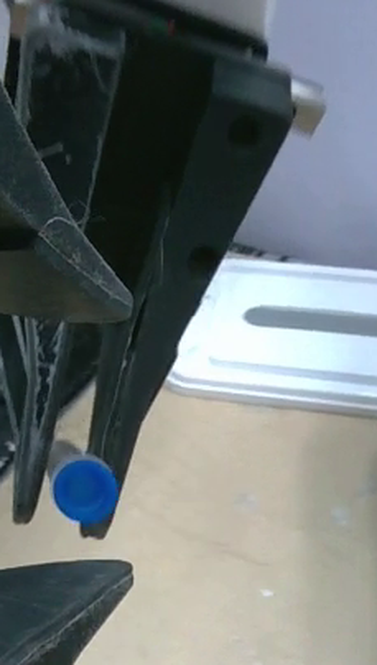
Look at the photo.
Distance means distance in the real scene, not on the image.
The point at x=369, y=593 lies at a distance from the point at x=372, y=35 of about fifty-one centimetres.
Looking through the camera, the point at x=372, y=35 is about seventy-one centimetres away.
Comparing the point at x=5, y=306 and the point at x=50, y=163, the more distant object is the point at x=50, y=163.
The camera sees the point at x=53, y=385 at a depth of nineteen centimetres.
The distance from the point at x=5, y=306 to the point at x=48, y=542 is forty centimetres.
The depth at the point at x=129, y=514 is fifty-one centimetres.
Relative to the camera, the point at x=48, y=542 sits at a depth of forty-nine centimetres.
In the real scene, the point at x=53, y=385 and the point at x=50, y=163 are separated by five centimetres, point to point.
